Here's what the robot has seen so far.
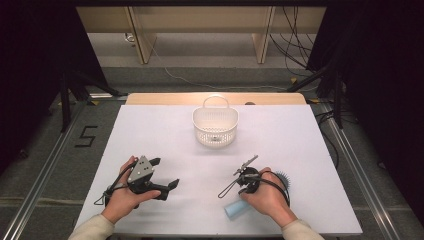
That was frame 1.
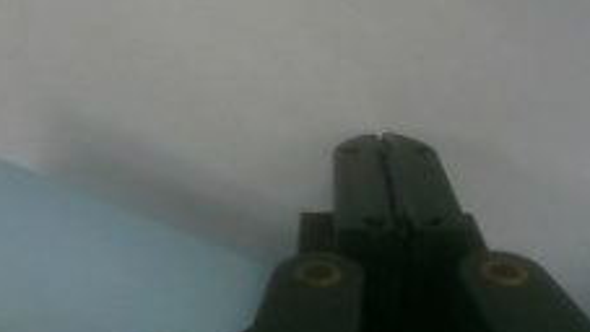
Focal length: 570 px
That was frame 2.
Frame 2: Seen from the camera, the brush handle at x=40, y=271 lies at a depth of 12 cm.
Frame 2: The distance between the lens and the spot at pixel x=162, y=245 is 12 cm.
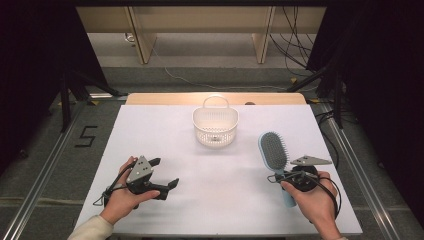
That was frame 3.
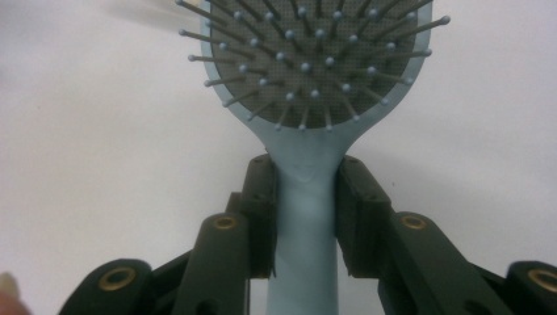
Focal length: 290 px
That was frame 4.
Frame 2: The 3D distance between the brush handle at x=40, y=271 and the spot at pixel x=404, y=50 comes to 9 cm.
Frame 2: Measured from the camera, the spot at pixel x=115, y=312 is 10 cm away.
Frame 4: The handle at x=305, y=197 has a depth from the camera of 9 cm.
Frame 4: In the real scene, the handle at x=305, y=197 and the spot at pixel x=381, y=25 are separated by 5 cm, point to point.
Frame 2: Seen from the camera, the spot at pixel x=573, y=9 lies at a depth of 11 cm.
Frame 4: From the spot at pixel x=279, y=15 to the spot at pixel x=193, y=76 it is 16 cm.
